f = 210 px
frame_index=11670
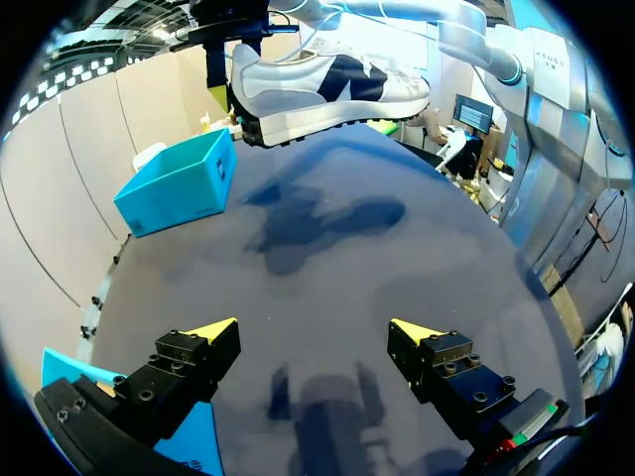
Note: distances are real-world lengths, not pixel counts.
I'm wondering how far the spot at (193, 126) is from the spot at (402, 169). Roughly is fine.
263 cm.
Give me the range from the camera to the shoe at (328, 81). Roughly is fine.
17 cm.
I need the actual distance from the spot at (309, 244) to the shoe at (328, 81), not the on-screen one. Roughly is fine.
27 cm.
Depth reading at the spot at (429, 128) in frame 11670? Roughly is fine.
145 cm.
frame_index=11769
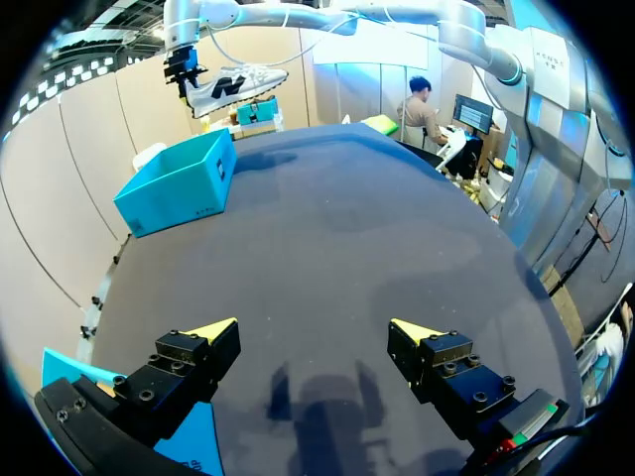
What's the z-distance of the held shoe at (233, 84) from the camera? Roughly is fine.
40 cm.
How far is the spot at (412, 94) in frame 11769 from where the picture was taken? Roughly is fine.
146 cm.
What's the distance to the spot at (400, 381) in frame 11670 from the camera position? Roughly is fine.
20 cm.
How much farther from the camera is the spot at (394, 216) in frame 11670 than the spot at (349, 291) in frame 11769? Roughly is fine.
12 cm.
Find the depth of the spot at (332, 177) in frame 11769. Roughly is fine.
55 cm.
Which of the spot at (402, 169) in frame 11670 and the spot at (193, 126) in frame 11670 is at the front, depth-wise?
The spot at (402, 169) in frame 11670.
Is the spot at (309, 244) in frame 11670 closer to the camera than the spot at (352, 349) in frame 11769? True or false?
False.
